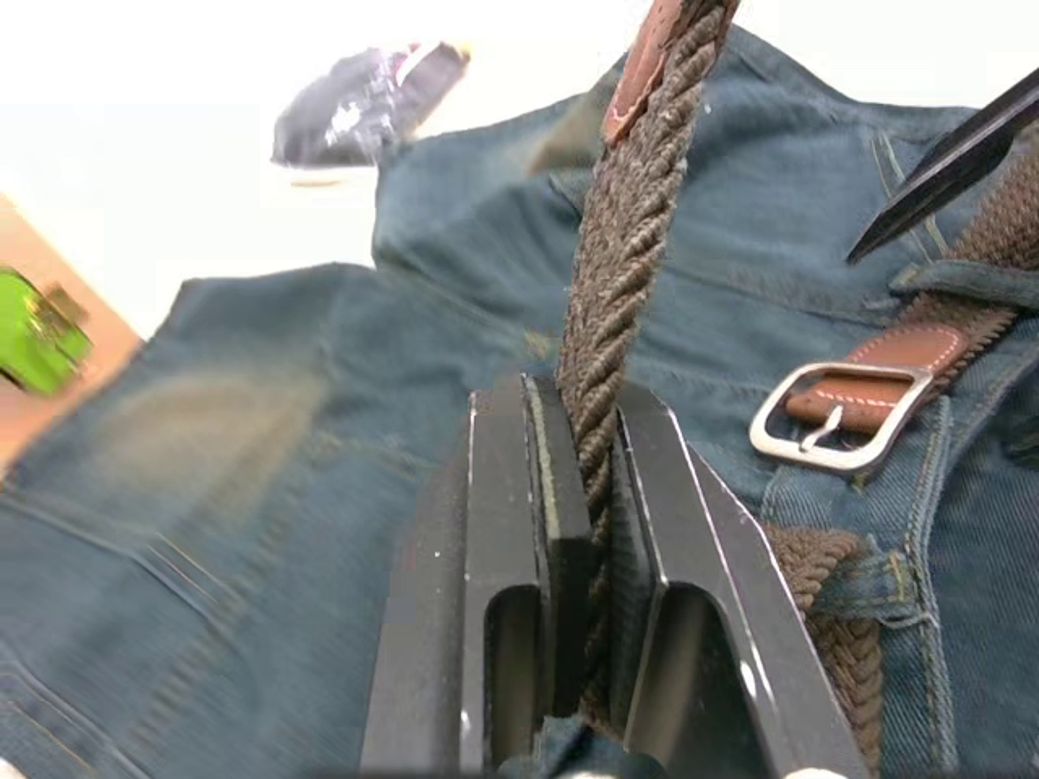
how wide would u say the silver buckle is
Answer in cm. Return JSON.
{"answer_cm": 4.5}
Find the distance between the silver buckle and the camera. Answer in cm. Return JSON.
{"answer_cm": 19.5}
